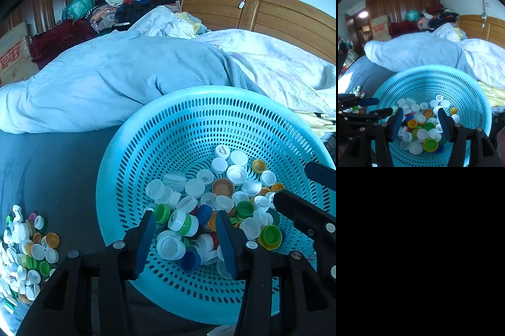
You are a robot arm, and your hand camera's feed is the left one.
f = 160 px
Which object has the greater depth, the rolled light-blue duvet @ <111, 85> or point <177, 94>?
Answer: The rolled light-blue duvet @ <111, 85>.
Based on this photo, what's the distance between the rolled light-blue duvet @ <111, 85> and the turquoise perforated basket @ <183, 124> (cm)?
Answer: Around 26.3 centimeters.
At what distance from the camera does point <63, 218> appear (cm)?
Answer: Around 26.5 centimeters.
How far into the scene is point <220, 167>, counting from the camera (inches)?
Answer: Around 11.2 inches.
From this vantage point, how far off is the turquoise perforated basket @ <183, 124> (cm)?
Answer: Around 29.4 centimeters.
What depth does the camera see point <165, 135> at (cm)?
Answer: Around 28.4 centimeters.
